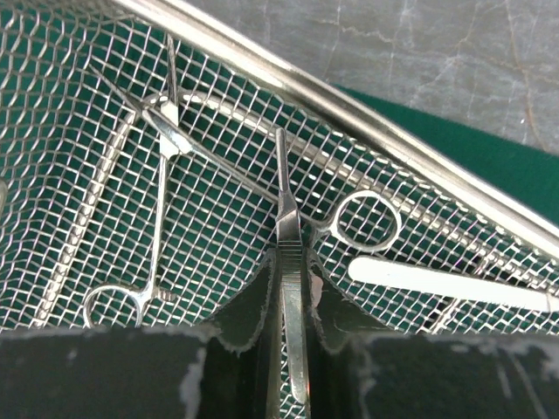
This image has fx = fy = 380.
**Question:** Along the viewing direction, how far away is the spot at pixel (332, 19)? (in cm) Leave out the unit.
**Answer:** 13.4

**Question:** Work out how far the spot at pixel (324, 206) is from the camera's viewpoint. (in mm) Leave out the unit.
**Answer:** 150

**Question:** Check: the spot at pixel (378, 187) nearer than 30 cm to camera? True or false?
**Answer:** True.

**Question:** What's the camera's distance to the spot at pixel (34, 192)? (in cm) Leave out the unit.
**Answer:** 14.3

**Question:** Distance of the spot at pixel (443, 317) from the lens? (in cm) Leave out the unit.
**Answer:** 16.6

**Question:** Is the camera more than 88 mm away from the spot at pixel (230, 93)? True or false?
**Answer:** True.

